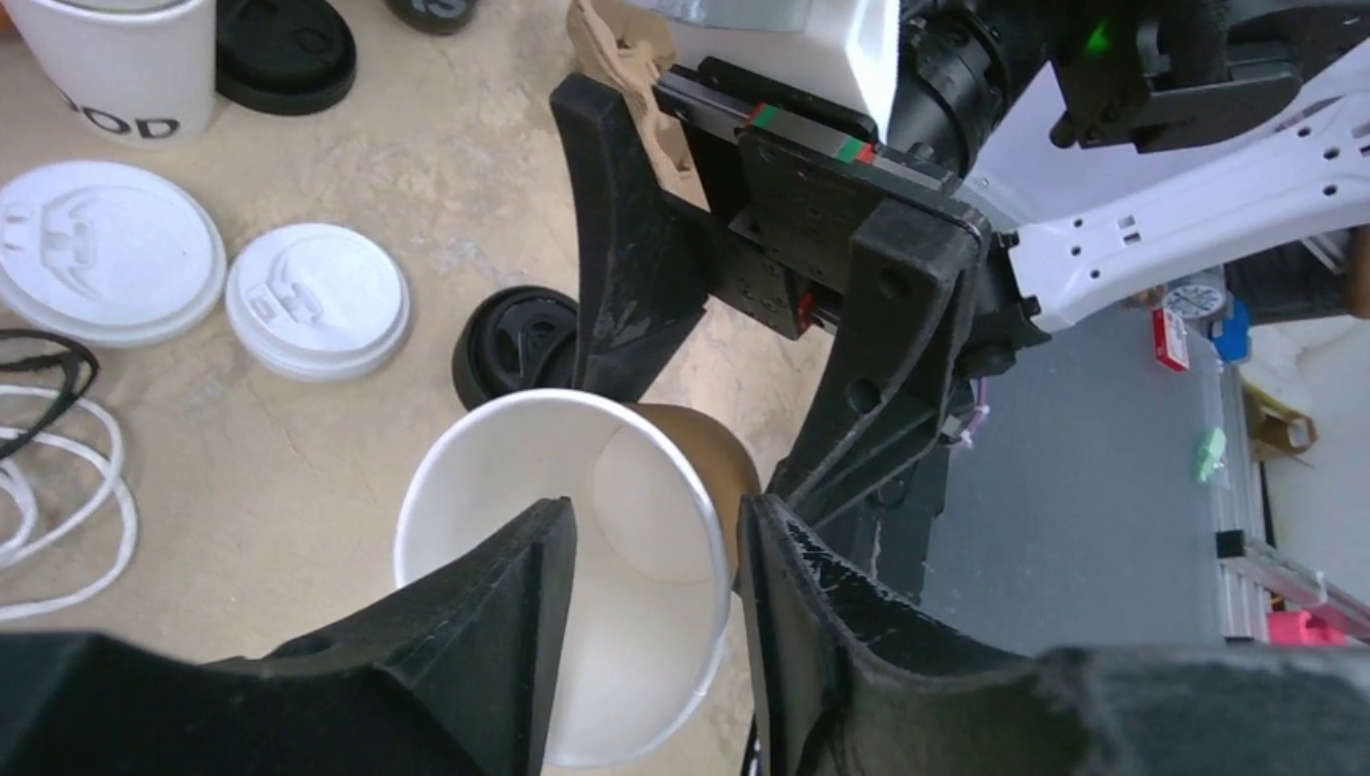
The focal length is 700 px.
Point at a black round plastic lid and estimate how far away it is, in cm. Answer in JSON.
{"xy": [288, 47], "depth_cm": 39.5}
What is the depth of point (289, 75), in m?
0.393
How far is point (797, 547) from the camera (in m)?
0.110
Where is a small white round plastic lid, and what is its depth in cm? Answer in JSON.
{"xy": [112, 246], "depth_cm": 32.2}
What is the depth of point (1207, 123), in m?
0.208
